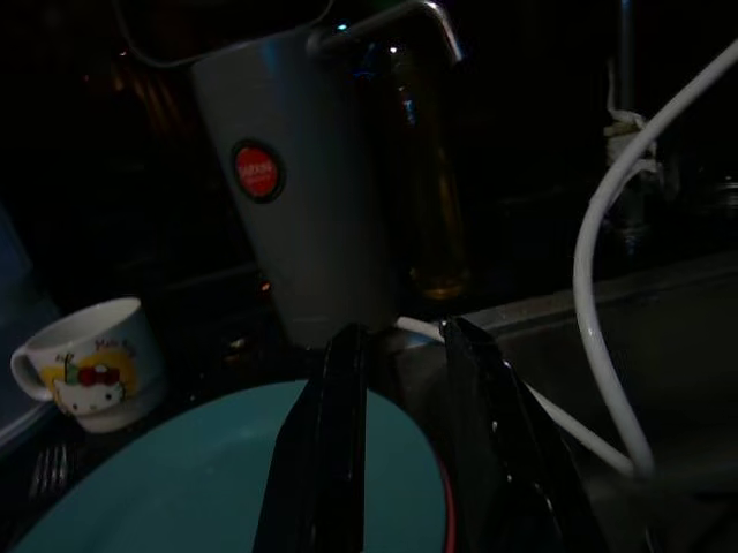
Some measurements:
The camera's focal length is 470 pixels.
Query: If the Hello Kitty mug were pushed a little toward the left edge of the frame, would it get farther from the centre?
(a) yes
(b) no
Result: a
Query: If you read the photo like a line of English text, does the Hello Kitty mug come after or before the middle?
(a) before
(b) after
Result: a
